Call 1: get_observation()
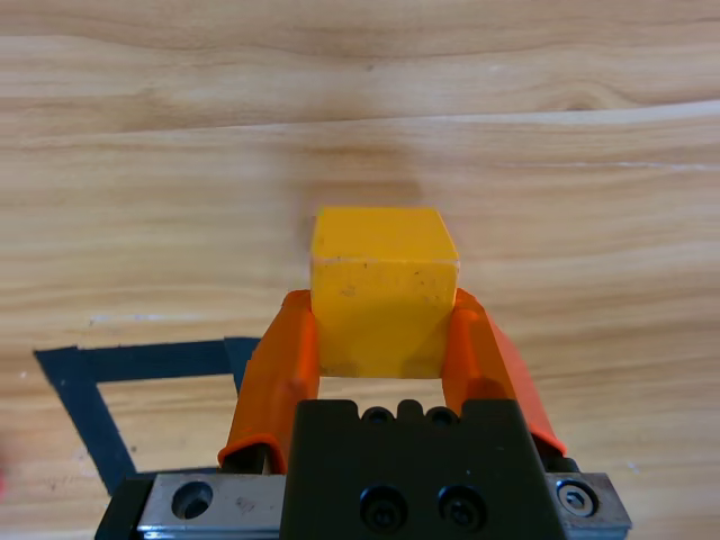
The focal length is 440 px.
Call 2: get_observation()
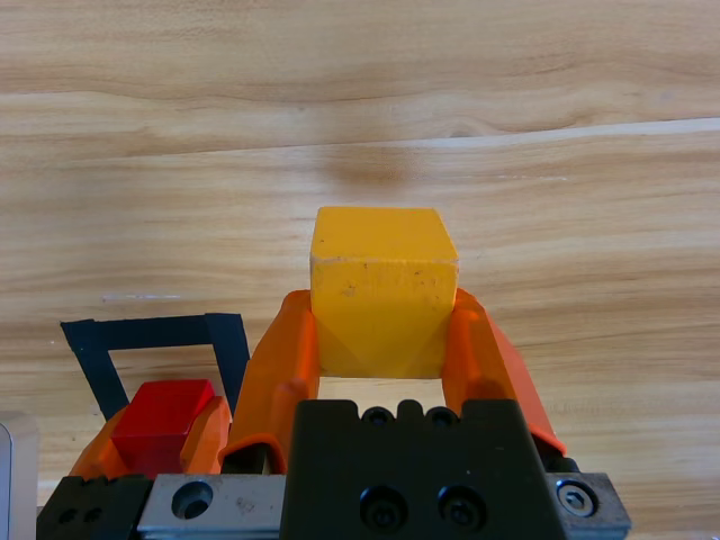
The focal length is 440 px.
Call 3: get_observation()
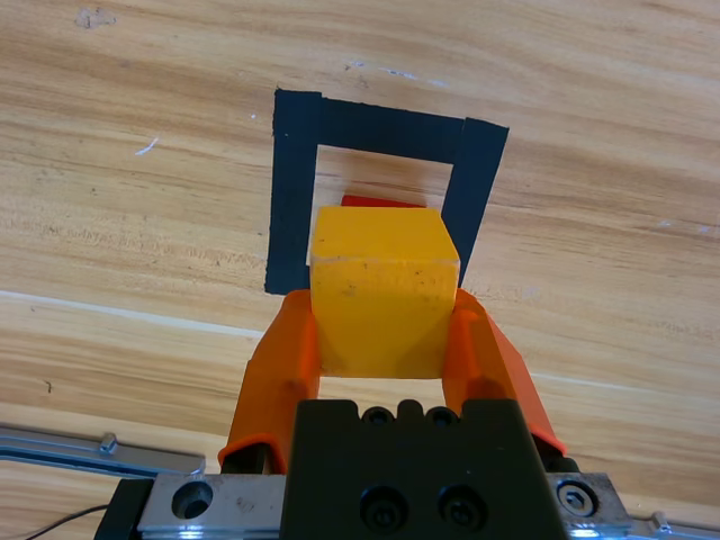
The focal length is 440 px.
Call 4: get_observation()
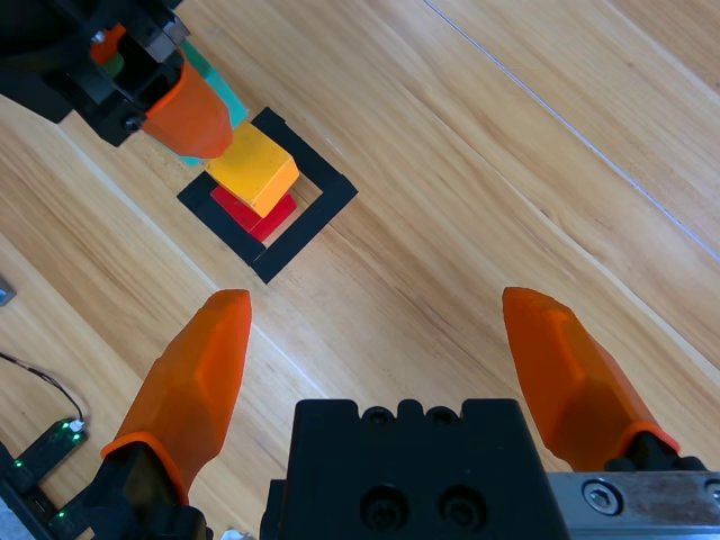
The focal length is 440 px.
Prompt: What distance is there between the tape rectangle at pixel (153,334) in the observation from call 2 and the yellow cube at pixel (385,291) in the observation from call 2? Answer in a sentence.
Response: That's roughly 17.7 cm.

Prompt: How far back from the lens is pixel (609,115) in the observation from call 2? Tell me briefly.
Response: 19.4 cm from the camera.

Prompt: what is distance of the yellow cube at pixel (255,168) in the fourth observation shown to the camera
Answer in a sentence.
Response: I'd estimate 26.7 cm.

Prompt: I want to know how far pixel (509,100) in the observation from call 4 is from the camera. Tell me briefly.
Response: Looks like 35.1 cm.

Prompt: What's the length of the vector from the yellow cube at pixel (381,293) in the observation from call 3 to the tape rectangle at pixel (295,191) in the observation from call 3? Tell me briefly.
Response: Just about 10.3 cm.

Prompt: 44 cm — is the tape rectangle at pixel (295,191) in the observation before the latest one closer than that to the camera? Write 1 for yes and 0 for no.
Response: 1

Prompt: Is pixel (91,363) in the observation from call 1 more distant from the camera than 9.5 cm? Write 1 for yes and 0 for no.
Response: 1

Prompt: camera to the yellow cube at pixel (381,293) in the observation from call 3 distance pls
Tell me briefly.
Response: Estimated at 12.6 cm.

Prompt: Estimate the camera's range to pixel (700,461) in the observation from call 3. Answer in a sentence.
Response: The depth is 28.4 cm.

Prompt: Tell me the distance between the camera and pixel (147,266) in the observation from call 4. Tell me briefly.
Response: About 34.5 cm from the camera.

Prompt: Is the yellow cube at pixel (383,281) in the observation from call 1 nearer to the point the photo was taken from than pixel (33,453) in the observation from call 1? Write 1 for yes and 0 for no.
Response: 1

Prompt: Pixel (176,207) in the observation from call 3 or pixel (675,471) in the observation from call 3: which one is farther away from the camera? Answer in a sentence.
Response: Pixel (675,471) in the observation from call 3 is the more distant one.

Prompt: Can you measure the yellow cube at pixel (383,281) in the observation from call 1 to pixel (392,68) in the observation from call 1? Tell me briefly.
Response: About 6.9 cm apart.

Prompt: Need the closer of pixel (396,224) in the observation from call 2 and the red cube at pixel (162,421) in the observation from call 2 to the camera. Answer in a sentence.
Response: Pixel (396,224) in the observation from call 2 is nearer.

